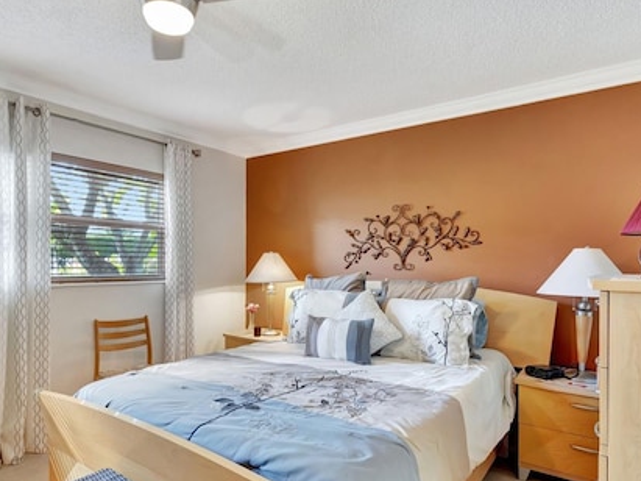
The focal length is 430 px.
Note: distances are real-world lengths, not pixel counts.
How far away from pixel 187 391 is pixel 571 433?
6.74 ft

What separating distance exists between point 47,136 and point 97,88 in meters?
0.47

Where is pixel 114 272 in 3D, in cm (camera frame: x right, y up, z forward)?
(-164, -26, 332)

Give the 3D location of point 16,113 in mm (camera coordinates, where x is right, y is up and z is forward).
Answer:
(-1967, 811, 2760)

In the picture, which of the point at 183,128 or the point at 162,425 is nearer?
the point at 162,425

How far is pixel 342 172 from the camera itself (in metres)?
3.87

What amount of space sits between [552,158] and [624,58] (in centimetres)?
63

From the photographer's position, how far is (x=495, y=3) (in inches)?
83.3

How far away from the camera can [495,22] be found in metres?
2.27

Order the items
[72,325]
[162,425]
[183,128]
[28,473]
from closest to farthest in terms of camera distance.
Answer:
[162,425]
[28,473]
[72,325]
[183,128]

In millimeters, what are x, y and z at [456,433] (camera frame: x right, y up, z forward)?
(561, -806, 1766)

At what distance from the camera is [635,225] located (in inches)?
80.0

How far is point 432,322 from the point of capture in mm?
2571

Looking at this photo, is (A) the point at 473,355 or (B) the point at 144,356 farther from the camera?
(B) the point at 144,356

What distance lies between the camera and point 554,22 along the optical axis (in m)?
2.28

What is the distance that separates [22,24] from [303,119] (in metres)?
1.98

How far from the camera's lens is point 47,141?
2877 millimetres

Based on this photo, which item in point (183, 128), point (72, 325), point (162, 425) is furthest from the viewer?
point (183, 128)

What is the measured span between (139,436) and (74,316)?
79.0 inches

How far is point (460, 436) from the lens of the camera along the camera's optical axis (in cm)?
180

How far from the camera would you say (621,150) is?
2785mm

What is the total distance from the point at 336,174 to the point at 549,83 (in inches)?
66.6

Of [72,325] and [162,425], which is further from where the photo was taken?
[72,325]
